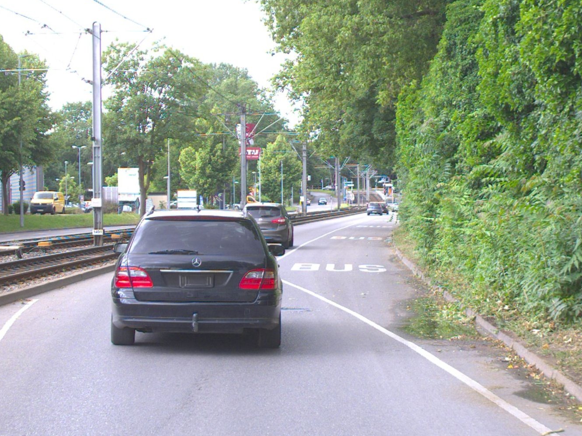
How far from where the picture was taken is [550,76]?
15343mm

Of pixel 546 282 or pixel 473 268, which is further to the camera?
pixel 473 268

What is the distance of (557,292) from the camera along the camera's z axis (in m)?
16.0

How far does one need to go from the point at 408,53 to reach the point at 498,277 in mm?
13993

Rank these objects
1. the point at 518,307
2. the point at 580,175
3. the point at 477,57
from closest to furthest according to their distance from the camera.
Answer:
1. the point at 580,175
2. the point at 518,307
3. the point at 477,57

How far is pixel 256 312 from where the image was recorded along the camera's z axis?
14454mm

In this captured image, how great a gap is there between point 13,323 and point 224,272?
15.5 feet

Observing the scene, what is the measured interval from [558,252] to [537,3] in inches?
113

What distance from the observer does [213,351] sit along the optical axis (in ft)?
50.7

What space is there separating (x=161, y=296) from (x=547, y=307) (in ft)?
15.8

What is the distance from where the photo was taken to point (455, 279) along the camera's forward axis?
84.5ft

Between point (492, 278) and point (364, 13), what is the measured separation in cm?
1348

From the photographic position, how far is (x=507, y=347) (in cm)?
1606

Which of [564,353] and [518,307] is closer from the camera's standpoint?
[564,353]

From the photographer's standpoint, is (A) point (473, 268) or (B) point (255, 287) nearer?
(B) point (255, 287)

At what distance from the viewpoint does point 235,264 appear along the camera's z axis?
1438 cm

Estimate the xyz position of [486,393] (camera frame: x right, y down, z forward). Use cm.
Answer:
(162, 144, 1233)

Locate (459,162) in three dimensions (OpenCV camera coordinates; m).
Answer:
(3.14, -1.04, 27.99)

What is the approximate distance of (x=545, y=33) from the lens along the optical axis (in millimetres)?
15104

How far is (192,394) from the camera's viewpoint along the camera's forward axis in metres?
12.1

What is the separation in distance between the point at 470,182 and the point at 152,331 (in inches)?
545

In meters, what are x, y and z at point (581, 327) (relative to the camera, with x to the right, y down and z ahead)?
(2.97, 1.12, 15.34)

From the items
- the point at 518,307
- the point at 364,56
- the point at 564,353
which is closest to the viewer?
the point at 564,353
